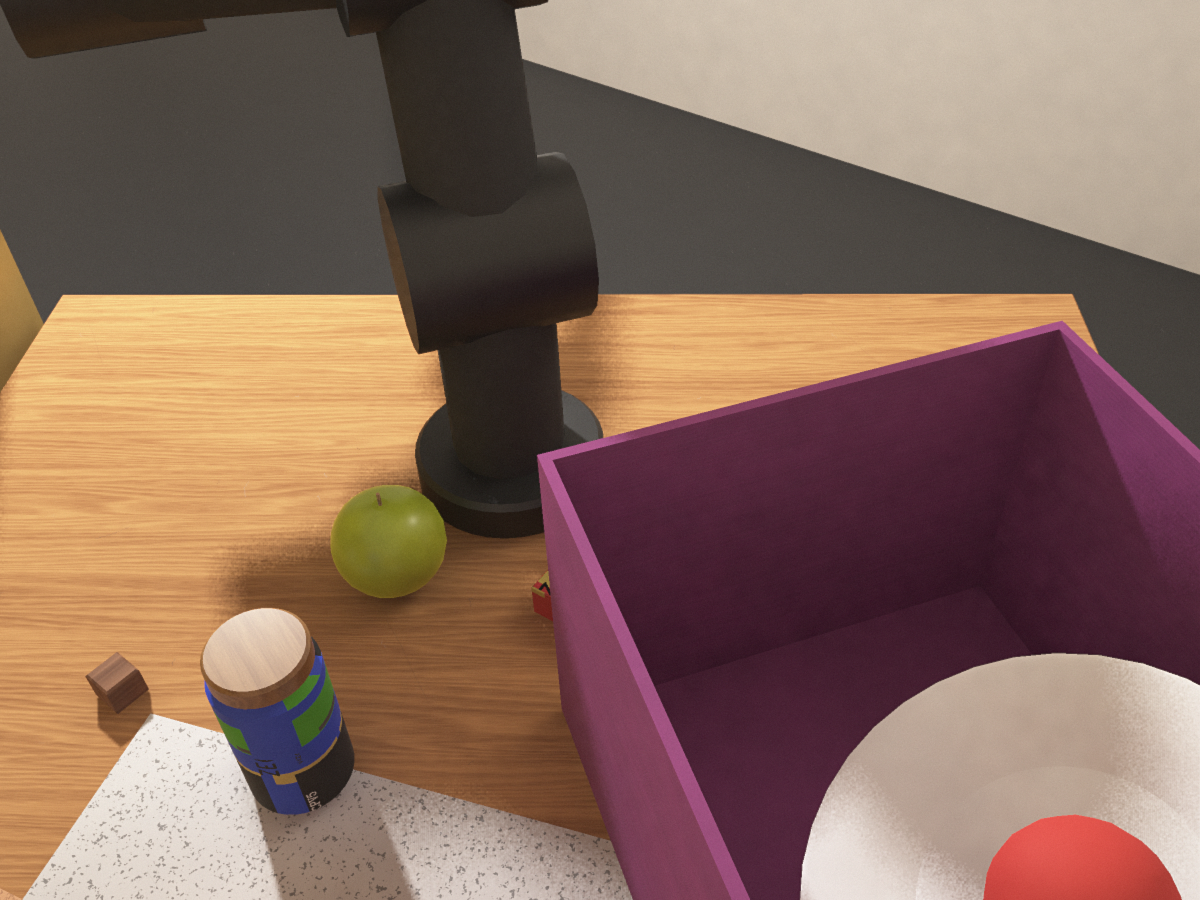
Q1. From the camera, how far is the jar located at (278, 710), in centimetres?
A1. 59.3cm

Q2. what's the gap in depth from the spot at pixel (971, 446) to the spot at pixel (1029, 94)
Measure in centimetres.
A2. 170.9cm

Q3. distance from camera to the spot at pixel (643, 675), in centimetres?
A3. 46.4cm

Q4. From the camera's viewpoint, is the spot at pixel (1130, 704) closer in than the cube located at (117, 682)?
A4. yes

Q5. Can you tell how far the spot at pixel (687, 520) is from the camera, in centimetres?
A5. 62.1cm

